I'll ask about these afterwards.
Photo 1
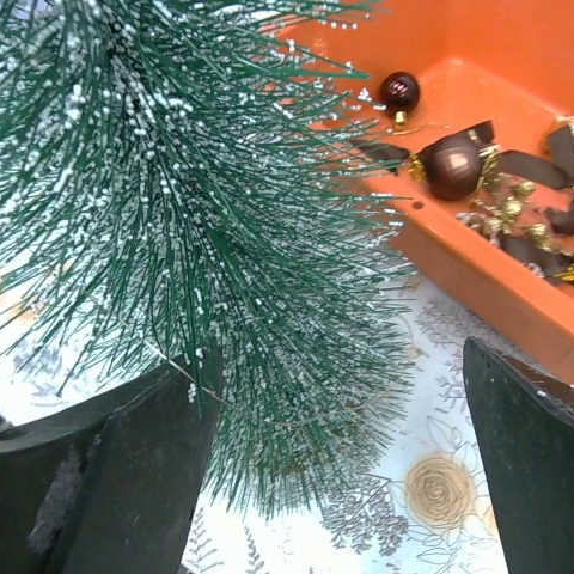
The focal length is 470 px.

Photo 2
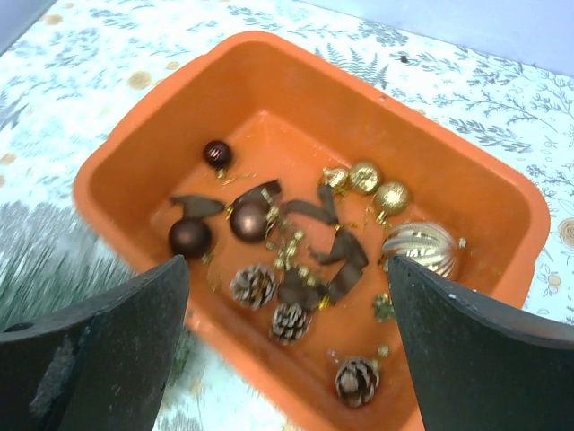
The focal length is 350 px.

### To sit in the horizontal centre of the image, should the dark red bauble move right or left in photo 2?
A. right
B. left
A. right

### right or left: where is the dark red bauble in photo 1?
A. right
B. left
A. right

